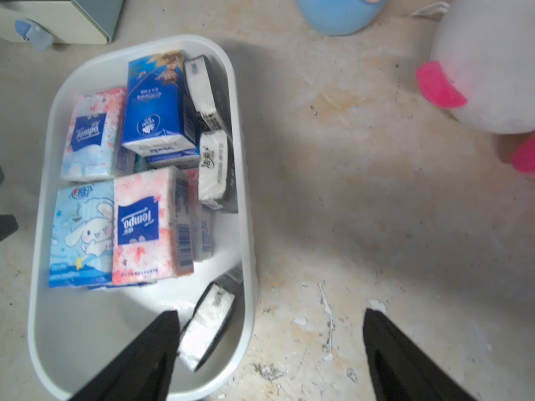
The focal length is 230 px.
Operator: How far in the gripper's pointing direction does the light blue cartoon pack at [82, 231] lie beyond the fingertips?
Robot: 77mm.
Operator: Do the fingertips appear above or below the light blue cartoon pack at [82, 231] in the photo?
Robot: Below.
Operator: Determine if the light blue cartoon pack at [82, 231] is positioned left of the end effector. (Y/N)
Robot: Y.
